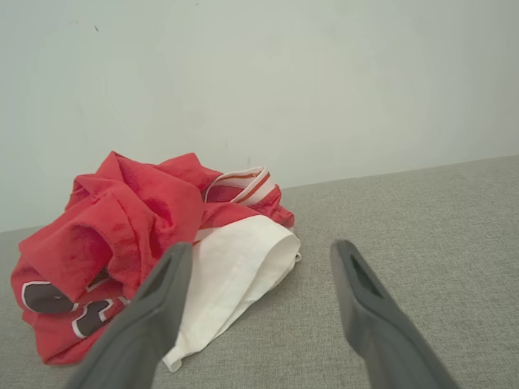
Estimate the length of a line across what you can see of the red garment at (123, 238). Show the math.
Physical size: about 17.5 cm
Edges: (19, 304), (224, 175)
Size in the image = sqrt((224 - 19)^2 + (304 - 175)^2) = 242 px
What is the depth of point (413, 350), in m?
0.07
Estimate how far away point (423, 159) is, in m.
0.58
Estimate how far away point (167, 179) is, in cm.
23.4
